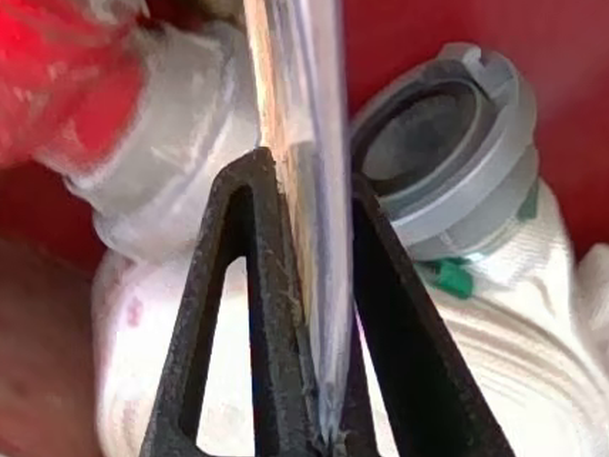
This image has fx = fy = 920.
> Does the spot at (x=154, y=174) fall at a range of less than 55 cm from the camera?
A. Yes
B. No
A
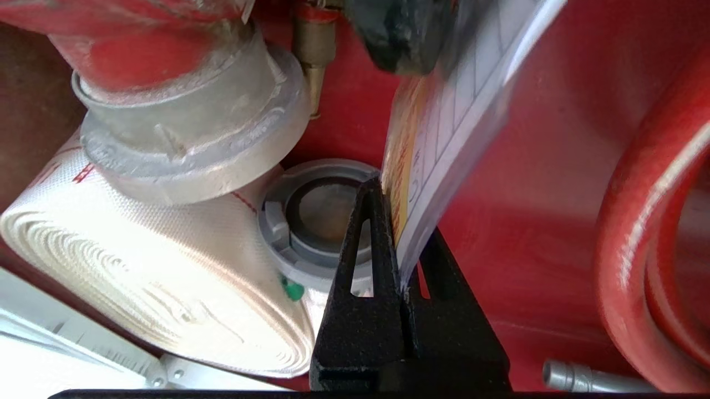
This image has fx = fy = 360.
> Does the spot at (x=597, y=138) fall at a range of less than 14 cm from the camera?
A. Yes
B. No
B
